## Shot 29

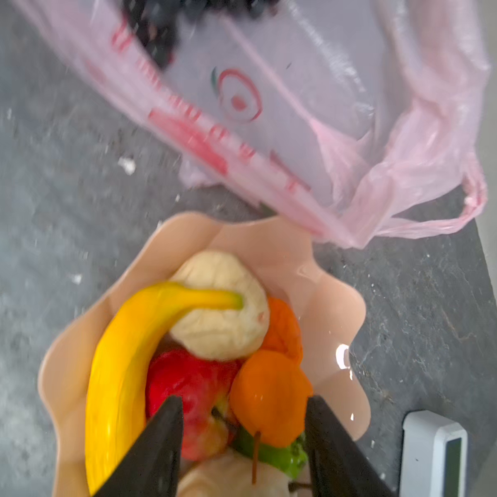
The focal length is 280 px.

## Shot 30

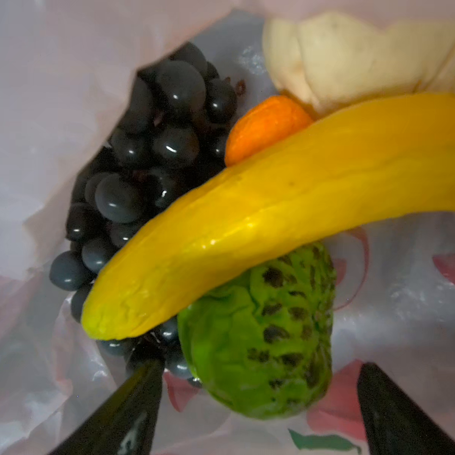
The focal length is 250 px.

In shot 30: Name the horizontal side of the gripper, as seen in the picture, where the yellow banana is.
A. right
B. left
A

